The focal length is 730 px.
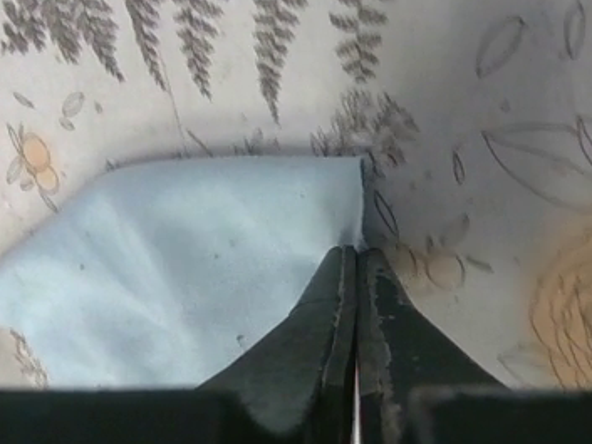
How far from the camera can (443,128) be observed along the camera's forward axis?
13.5 centimetres

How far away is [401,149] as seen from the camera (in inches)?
5.55

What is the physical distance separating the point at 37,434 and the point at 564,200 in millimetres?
111

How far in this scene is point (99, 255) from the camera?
192 mm

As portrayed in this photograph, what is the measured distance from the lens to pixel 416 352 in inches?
3.58

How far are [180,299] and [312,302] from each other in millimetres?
78

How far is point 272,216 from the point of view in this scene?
160mm

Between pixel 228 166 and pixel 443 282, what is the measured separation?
0.054m

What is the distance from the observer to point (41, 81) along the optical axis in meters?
0.188

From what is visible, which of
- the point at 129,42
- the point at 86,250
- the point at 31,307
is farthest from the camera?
the point at 31,307

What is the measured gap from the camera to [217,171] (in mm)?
165

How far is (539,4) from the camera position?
0.118m

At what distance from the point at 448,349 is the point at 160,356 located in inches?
4.73

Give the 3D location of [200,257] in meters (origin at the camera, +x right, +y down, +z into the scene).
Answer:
(-0.022, 0.008, 0.176)

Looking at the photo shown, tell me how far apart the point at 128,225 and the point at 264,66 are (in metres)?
0.056

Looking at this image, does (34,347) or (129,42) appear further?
(34,347)

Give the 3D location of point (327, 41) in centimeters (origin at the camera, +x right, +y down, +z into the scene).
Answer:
(0.6, -3.6, 14.1)

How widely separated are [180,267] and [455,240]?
0.070m

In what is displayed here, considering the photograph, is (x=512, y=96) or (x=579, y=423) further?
(x=512, y=96)

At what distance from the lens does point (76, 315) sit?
207 millimetres

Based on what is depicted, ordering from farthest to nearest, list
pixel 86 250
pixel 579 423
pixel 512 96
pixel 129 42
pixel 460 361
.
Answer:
1. pixel 86 250
2. pixel 129 42
3. pixel 512 96
4. pixel 460 361
5. pixel 579 423

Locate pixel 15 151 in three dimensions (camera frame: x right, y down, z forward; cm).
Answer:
(-7.5, -1.9, 20.2)

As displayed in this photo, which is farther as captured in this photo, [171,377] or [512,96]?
[171,377]
